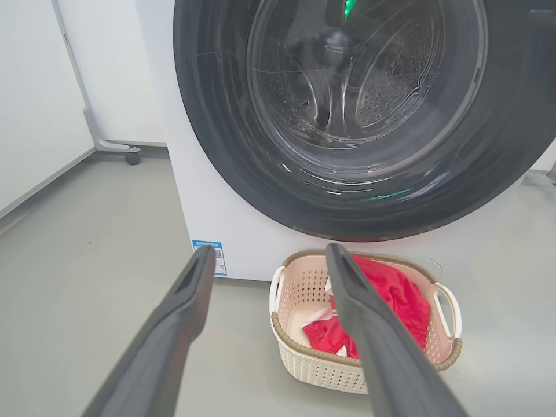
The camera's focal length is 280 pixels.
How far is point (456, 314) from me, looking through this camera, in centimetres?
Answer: Approximately 41.8 centimetres.
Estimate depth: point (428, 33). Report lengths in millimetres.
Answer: The camera is 369 millimetres from point (428, 33).
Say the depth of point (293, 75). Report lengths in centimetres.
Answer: 43.0 centimetres from the camera.
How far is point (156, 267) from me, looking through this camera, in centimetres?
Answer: Looks like 67.3 centimetres.
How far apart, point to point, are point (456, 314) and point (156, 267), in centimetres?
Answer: Just about 61.6 centimetres.
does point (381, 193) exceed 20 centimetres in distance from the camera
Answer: yes
